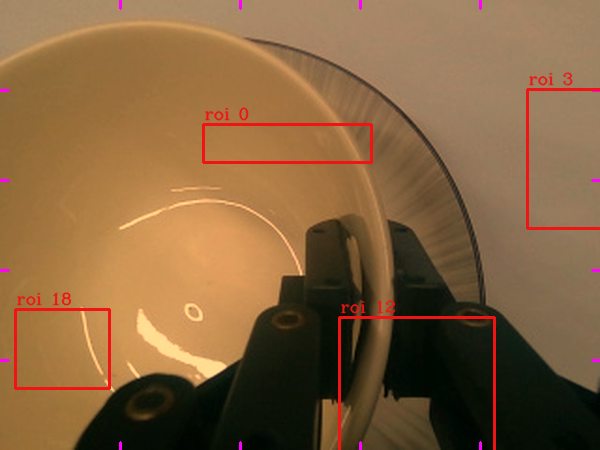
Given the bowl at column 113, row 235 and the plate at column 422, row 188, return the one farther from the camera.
bowl
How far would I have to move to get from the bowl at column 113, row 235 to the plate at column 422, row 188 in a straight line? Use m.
0.126
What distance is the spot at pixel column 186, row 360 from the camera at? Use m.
0.167
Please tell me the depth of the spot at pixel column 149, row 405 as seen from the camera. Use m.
0.056
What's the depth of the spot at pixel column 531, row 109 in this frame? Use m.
0.157
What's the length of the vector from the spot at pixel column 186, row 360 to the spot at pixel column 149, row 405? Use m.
0.117
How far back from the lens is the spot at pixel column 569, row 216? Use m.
0.145
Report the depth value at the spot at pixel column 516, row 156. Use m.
0.154
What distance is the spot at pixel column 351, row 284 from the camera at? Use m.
0.077
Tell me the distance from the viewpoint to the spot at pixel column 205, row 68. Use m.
0.115
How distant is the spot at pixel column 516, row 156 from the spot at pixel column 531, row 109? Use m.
0.022
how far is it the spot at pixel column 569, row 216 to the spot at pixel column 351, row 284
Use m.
0.114
